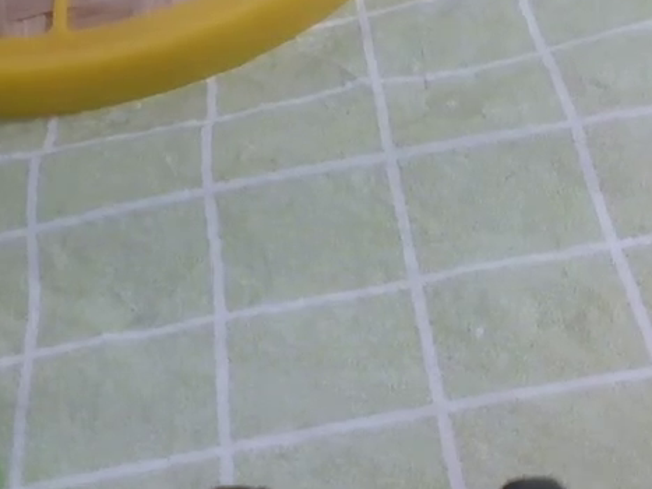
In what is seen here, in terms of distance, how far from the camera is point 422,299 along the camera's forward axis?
27.4 centimetres

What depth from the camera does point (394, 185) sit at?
30.1 cm

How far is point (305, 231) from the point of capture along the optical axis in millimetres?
296

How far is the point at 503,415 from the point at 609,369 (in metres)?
0.023

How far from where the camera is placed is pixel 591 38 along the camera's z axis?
328 mm

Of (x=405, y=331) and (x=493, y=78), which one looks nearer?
(x=405, y=331)

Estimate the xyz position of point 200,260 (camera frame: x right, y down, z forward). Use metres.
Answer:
(-0.029, 0.004, 0.295)

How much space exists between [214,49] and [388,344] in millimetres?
111

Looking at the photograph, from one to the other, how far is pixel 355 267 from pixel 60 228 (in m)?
0.078

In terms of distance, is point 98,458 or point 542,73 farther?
point 542,73

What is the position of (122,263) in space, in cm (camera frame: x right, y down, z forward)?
(-4.8, 0.4, 29.9)

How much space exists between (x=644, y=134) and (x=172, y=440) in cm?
13.1

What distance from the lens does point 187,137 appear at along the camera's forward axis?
32.7 cm

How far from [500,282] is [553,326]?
1.7cm

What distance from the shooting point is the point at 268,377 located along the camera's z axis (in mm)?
267

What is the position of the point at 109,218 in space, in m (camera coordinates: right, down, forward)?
(-0.053, -0.006, 0.311)

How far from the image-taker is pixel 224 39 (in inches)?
13.33

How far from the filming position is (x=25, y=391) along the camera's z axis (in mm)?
276

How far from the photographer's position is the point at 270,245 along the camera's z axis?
0.294m

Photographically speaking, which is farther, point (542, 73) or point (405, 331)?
point (542, 73)

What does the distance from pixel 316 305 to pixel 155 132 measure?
80 millimetres
